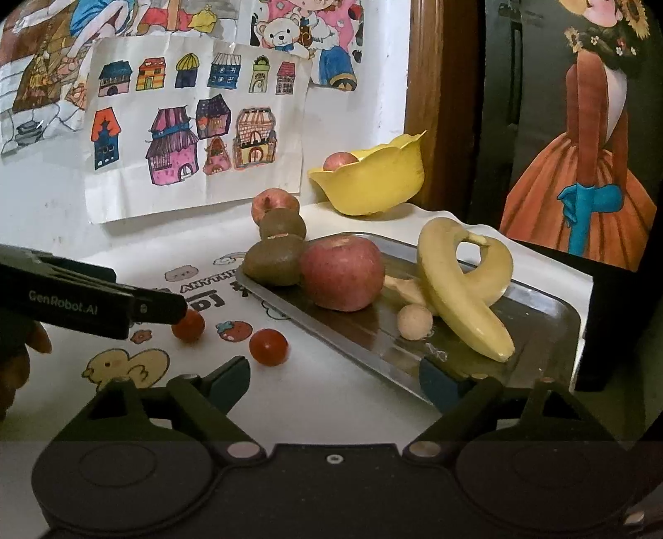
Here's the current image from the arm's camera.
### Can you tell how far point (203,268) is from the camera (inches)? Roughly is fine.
approximately 13 inches

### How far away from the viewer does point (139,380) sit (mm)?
approximately 170 millimetres

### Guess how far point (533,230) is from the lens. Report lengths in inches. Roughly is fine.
approximately 29 inches

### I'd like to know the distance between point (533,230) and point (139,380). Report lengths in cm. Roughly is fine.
approximately 93 centimetres

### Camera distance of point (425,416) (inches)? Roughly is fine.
approximately 7 inches

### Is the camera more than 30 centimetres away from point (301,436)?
no

